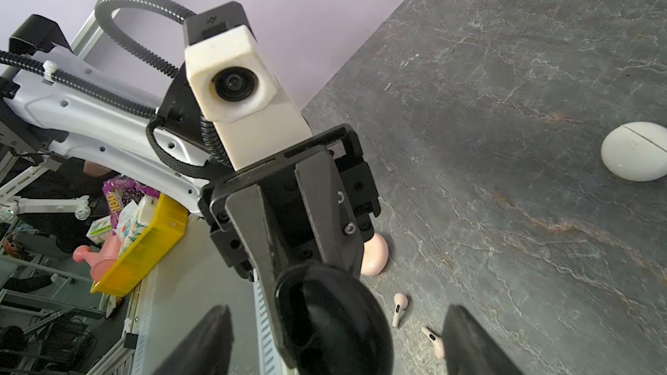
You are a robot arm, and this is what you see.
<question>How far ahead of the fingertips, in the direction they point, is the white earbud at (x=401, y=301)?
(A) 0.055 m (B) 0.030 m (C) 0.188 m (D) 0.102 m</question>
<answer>(C) 0.188 m</answer>
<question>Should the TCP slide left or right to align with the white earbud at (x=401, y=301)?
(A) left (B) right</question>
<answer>(B) right</answer>
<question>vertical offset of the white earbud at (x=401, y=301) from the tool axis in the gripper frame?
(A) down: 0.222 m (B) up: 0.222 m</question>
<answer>(A) down: 0.222 m</answer>
